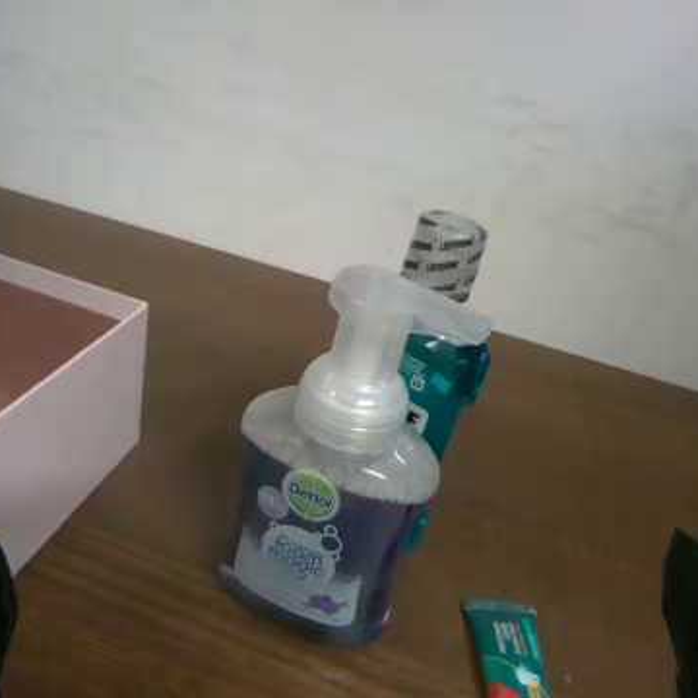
[request] If you slide a sheet of paper up over the printed photo from its bottom edge, which of the toothpaste tube at <499, 621> or the pump soap bottle at <344, 472> gets hidden first?
[reply] the toothpaste tube
[request] If the photo were flipped upside down, which of the pump soap bottle at <344, 472> or the toothpaste tube at <499, 621> would end up nearer the top edge?
[reply] the toothpaste tube
